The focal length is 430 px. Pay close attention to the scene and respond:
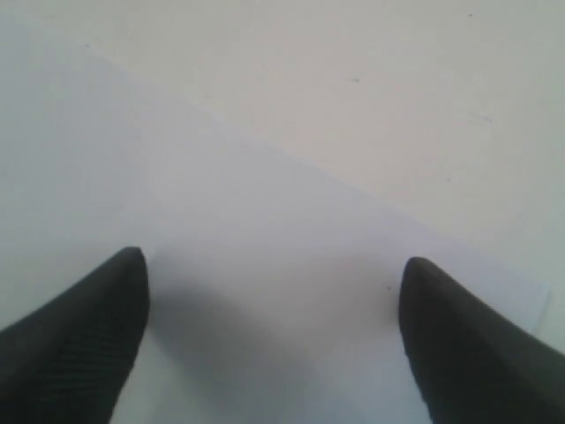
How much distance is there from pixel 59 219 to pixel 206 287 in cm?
5.0

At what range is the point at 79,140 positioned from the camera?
139 mm

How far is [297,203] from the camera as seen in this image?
138 mm

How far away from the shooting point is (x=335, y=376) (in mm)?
130

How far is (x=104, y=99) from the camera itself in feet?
0.47

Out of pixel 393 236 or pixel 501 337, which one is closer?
pixel 501 337

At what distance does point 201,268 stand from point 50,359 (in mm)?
65

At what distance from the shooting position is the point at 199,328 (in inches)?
5.15

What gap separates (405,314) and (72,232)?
0.328 feet

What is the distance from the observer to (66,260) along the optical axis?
133 mm

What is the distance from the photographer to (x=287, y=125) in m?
0.14

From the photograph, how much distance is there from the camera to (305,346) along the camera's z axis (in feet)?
0.43

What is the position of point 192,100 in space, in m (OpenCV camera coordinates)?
(-0.029, -0.031, 0.143)

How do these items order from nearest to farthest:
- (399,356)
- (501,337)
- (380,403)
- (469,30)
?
(501,337) → (399,356) → (380,403) → (469,30)

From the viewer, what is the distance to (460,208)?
5.49 inches

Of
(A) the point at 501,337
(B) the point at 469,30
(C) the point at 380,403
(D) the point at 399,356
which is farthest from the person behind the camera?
(B) the point at 469,30

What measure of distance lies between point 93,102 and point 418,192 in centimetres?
10.9

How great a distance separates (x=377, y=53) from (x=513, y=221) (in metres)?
0.07

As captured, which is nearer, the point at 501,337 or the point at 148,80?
the point at 501,337

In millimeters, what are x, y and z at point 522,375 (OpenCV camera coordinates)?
(38, 29, 69)

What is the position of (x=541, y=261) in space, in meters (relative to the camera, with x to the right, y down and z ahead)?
(0.082, 0.021, 0.138)

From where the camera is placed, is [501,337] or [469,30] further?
[469,30]

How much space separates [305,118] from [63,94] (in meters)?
0.08
